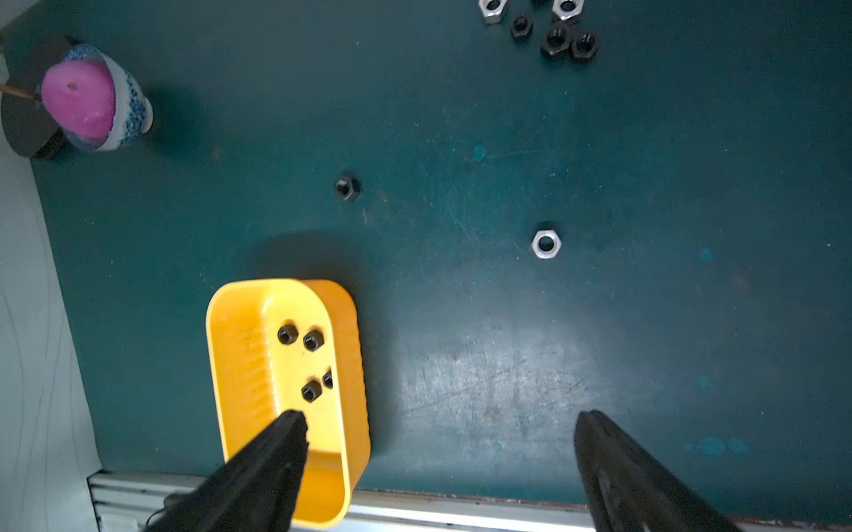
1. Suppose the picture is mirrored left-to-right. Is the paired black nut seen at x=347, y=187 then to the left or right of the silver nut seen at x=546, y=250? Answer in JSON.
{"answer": "right"}
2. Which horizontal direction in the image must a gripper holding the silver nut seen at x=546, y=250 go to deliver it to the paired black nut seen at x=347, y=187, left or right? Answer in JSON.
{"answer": "left"}
